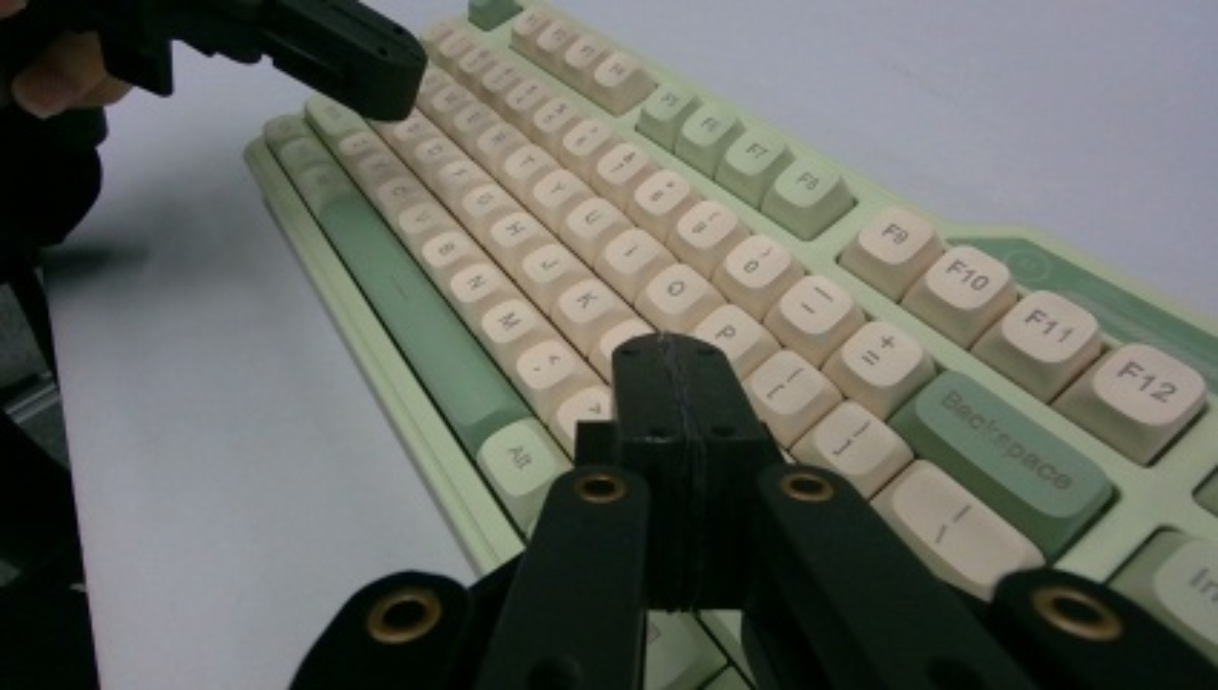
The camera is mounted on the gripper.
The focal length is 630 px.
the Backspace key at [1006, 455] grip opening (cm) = 2
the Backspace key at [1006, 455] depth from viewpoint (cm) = 12
